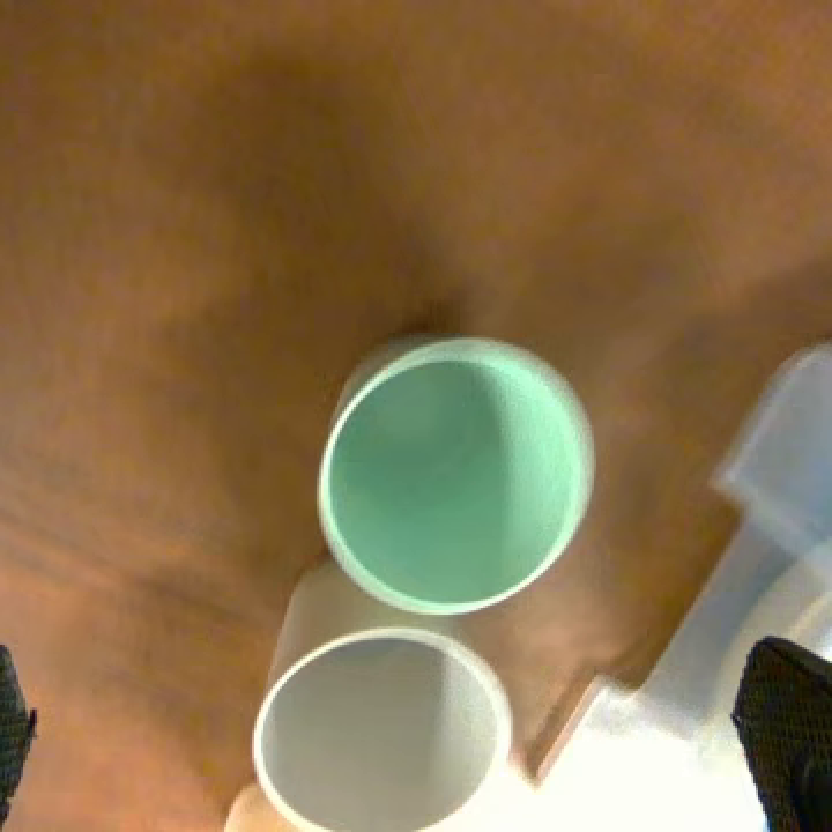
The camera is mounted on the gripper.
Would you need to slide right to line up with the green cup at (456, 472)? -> yes
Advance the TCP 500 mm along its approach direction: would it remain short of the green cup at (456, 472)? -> no
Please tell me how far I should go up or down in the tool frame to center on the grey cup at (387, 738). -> down: 151 mm
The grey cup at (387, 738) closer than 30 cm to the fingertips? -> yes
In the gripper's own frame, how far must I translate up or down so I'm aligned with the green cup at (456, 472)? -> down: 79 mm
